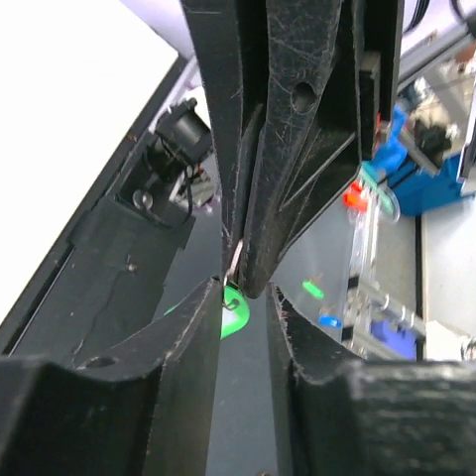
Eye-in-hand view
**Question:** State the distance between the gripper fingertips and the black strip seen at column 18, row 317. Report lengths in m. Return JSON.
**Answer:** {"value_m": 0.397}

